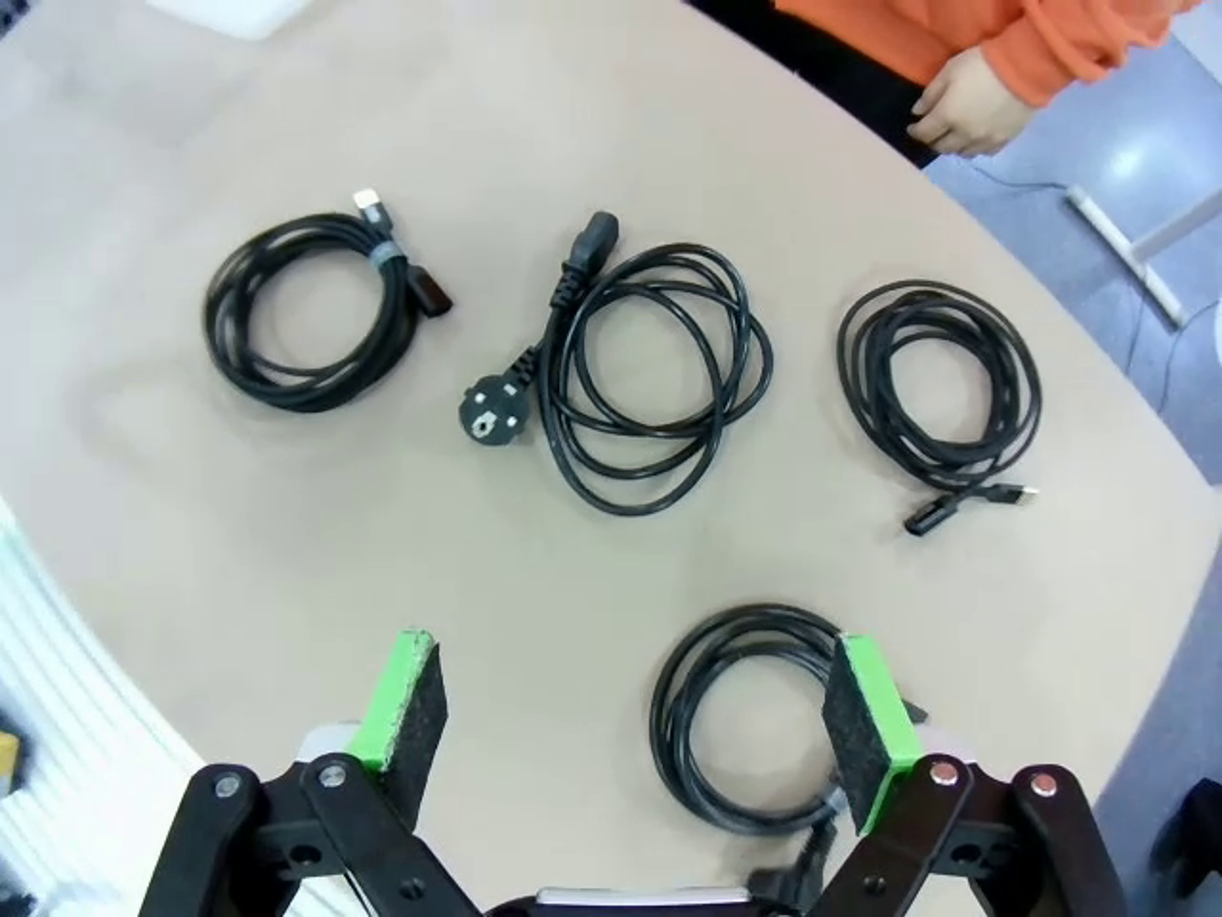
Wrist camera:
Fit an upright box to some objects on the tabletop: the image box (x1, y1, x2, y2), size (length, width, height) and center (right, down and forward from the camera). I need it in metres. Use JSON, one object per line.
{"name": "coiled black cable", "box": [460, 214, 773, 516], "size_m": [0.169, 0.131, 0.034], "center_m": [0.019, -0.055, 0.372]}
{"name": "coiled black cable", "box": [649, 604, 838, 835], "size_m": [0.125, 0.100, 0.021], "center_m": [0.071, 0.138, 0.347]}
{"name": "coiled black cable", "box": [202, 191, 451, 413], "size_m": [0.129, 0.123, 0.025], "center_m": [-0.170, -0.086, 0.369]}
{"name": "coiled black cable", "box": [836, 279, 1043, 535], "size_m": [0.152, 0.144, 0.023], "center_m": [0.211, -0.042, 0.387]}

